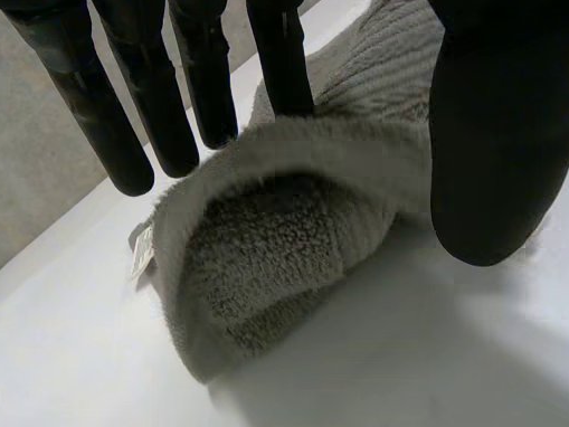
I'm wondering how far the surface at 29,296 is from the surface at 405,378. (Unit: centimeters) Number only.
40.3
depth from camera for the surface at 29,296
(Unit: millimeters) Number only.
417
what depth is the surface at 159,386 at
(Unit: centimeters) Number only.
19.8
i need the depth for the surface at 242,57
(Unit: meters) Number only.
0.642
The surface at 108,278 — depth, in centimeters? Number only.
32.8
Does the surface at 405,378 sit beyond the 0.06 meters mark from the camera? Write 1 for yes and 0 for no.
1
